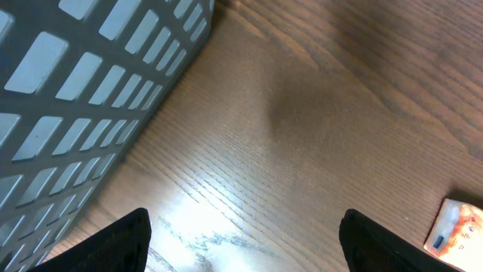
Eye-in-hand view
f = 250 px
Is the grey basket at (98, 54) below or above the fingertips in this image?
above
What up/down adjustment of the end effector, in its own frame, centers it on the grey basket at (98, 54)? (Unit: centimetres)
up by 5.6
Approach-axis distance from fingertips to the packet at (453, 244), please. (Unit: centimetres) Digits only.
8.2
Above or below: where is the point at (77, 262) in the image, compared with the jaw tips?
below
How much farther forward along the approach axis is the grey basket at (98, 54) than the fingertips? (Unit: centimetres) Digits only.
5.4
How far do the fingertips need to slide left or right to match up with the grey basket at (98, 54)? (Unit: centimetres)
left by 7.0
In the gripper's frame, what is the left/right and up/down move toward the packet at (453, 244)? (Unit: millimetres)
right by 190, down by 110
